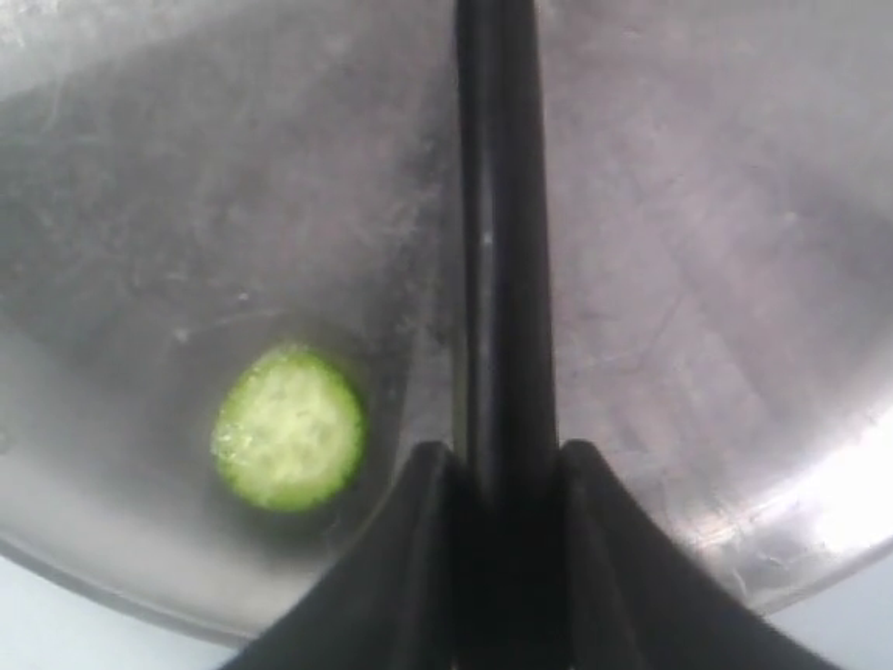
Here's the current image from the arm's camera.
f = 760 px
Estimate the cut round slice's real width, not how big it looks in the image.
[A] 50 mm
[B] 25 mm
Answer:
B
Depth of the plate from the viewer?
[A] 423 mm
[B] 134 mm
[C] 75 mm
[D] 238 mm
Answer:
B
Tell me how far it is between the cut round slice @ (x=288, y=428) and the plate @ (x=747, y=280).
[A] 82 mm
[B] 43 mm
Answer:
A
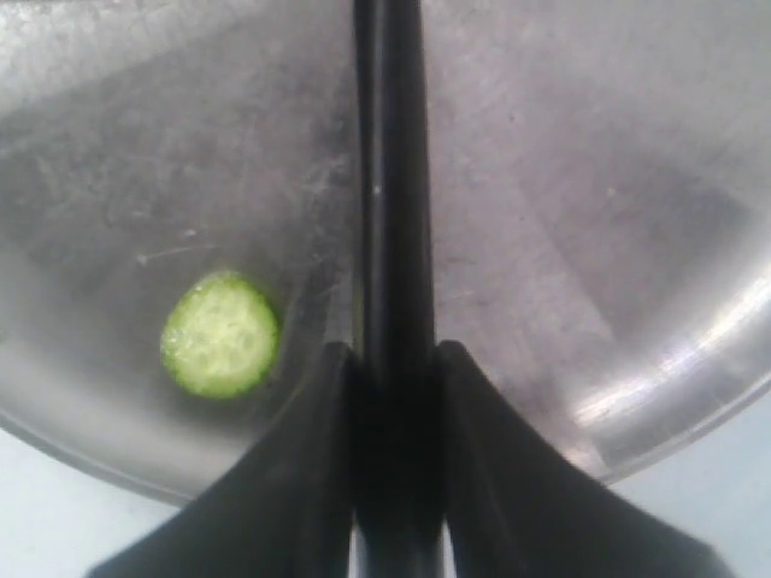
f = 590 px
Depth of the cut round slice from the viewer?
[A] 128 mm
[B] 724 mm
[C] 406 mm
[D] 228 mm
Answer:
A
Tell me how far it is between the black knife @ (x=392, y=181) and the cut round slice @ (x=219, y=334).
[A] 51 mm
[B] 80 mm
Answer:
A
